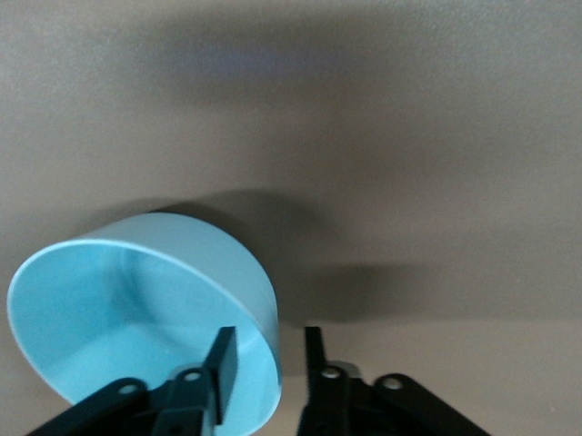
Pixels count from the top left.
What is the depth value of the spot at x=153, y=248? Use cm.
12.5 cm

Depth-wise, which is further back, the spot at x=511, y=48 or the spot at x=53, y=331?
the spot at x=53, y=331

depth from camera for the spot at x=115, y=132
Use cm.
15.5 cm

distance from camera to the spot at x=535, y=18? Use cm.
11.2 cm

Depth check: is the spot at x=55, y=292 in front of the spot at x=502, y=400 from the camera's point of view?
yep

